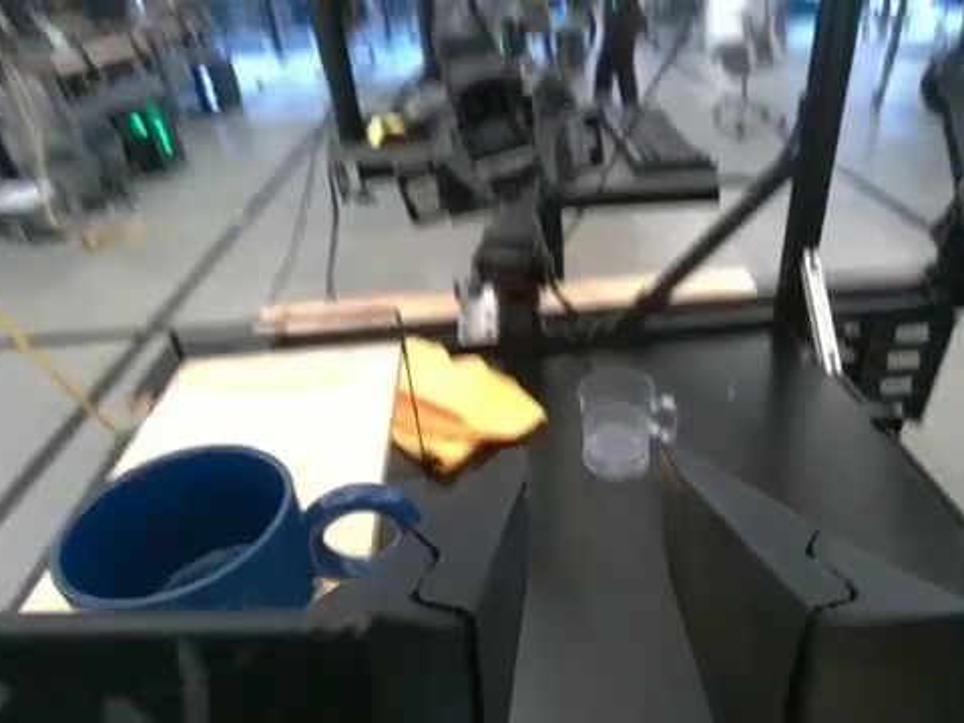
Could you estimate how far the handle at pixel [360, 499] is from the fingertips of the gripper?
Something like 0.239 meters.
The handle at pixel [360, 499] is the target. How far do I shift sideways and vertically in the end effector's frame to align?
Move the gripper 0.099 meters to the left and 0.116 meters down.
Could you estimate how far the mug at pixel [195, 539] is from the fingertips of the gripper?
Something like 0.336 meters.
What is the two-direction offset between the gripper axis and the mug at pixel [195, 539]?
In gripper coordinates, pointing the fingers straight at the mug at pixel [195, 539] calls for a shift of 0.204 meters to the left and 0.160 meters down.
